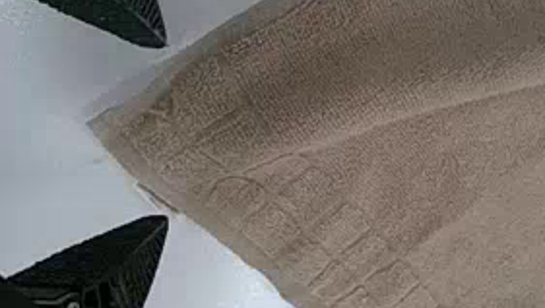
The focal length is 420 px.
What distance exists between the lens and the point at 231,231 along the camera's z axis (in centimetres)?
24.1

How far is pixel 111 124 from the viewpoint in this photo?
20.7 centimetres

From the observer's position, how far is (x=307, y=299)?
26.7 centimetres

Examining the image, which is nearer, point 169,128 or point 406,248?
point 169,128

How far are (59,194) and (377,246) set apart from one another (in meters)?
0.17

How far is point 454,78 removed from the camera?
20.4cm

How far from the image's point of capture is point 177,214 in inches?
9.19

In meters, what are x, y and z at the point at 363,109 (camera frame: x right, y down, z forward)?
(0.046, -0.022, 0.207)

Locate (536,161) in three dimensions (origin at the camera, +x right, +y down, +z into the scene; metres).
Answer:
(0.161, 0.005, 0.240)

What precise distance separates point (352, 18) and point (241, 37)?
5.3 centimetres

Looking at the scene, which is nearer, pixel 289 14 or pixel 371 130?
pixel 289 14

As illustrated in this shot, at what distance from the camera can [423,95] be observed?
20.7 centimetres

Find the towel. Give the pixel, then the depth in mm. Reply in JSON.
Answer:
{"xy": [371, 150], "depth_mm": 228}

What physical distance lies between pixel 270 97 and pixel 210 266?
0.11 meters

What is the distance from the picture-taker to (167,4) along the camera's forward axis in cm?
18.6

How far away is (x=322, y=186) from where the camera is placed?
23.2 cm

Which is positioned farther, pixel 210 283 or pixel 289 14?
pixel 210 283

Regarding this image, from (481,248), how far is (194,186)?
0.19 m
